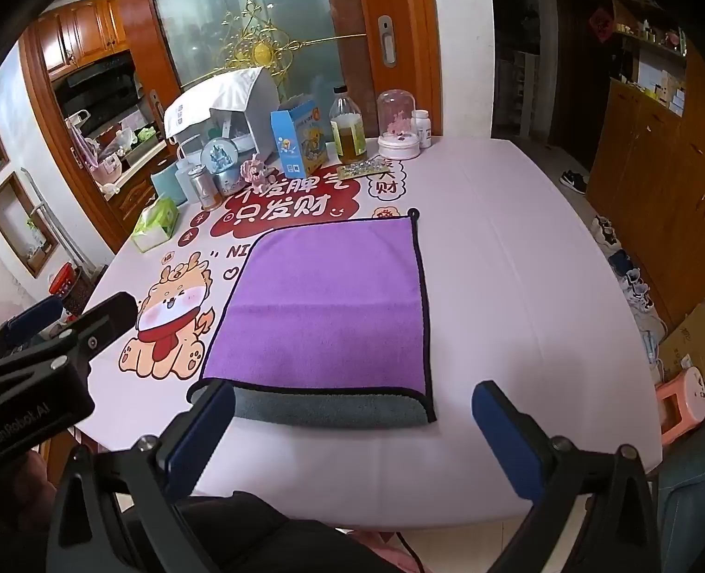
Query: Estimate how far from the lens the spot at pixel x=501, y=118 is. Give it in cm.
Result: 243.8
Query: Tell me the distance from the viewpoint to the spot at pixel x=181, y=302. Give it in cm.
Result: 43.5
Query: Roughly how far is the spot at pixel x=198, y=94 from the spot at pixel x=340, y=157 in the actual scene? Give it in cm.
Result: 44.2
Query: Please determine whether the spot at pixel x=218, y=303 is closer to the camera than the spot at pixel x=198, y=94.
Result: yes
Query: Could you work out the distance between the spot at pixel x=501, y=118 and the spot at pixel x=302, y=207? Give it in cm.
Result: 310.2
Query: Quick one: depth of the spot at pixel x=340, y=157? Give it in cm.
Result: 65.3
